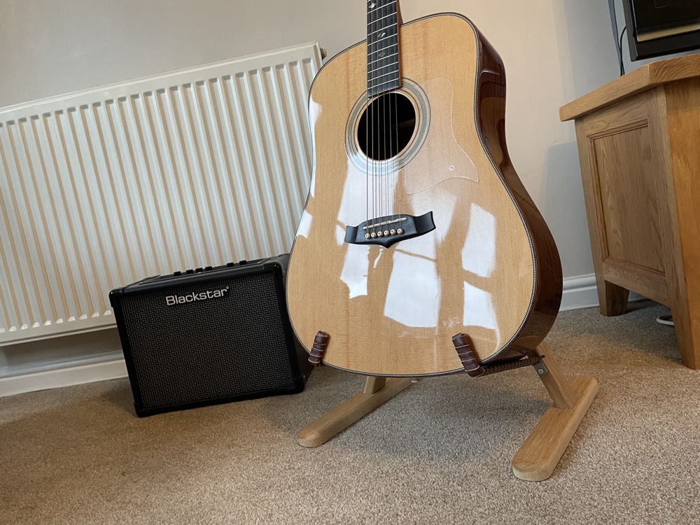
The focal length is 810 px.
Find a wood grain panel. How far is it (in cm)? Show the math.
Location: (629, 198)
Edges: (619, 131), (638, 265)
Size in pixels = sqrt((638 - 619)**2 + (265 - 131)**2) = 135 px
Actual size ~ 26.8 cm
Distance from the camera = focal length * actual size / size in pixels = 810 * 26.8 / 135 = 160.8 cm
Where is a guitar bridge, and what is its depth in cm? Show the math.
Location: (389, 229)
Edges: (345, 236), (434, 222)
Size in pixels = sqrt((434 - 345)**2 + (236 - 222)**2) = 90 px
Actual size ~ 13.9 cm
Distance from the camera = focal length * actual size / size in pixels = 810 * 13.9 / 90 = 125.1 cm
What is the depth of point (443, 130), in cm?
124.4
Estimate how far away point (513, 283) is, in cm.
115.3
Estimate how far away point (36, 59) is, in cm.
198.3
